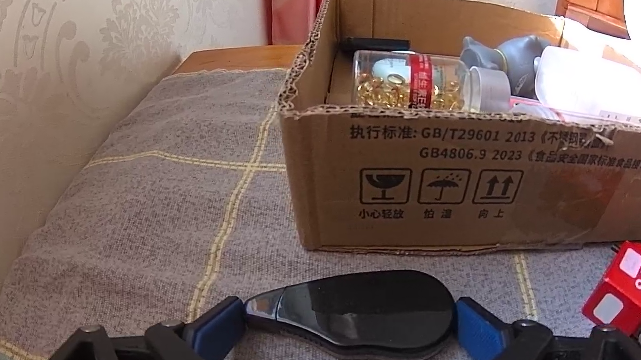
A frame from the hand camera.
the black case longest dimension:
3.2 inches
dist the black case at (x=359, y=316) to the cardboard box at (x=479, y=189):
2.8 inches
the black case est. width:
1.4 inches
